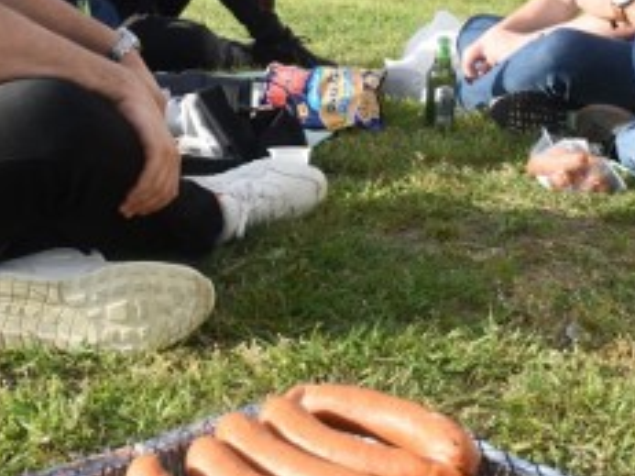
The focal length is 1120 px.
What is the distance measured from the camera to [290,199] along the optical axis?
12.7 feet

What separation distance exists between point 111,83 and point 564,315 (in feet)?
4.51

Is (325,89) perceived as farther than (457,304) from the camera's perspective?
Yes

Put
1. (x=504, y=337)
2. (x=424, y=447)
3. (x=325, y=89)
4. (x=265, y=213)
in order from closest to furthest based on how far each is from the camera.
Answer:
(x=424, y=447)
(x=504, y=337)
(x=265, y=213)
(x=325, y=89)

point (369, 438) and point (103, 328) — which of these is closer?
point (369, 438)

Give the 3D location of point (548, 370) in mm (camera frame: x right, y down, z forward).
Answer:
(555, 314, 2714)

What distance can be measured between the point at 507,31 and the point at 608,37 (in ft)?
1.78

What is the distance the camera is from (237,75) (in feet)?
19.0

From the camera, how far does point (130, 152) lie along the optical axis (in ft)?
8.98

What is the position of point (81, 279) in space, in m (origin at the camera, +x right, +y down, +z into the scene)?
(-0.58, 0.10, 2.76)

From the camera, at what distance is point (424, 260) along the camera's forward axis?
11.6ft

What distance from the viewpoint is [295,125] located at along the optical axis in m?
4.96

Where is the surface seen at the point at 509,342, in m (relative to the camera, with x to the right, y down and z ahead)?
(0.49, 0.26, 2.88)

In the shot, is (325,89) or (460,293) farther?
(325,89)

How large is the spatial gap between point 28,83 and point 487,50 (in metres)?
3.26

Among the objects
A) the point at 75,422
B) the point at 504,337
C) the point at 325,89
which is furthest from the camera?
the point at 325,89

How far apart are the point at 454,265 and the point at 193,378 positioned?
1.13 meters

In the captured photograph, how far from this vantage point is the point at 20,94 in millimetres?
2568

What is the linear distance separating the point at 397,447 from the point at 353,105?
12.5 ft

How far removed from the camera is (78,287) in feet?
9.06

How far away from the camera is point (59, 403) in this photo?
248 centimetres

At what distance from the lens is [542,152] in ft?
14.9

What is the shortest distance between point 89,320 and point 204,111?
1797mm
